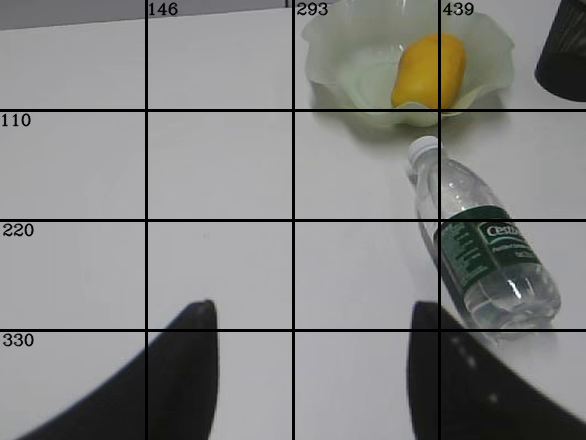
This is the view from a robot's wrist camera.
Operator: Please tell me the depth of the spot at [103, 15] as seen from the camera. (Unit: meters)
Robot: approx. 0.664 metres
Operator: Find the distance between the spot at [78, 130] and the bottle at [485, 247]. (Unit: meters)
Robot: approx. 0.390 metres
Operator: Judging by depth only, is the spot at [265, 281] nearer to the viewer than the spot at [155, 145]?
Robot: yep
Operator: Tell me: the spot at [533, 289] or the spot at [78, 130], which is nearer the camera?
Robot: the spot at [533, 289]
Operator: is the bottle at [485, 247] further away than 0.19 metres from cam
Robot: yep
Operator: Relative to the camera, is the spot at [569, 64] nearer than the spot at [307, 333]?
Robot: nope
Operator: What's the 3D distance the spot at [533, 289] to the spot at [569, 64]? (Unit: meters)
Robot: approx. 0.306 metres
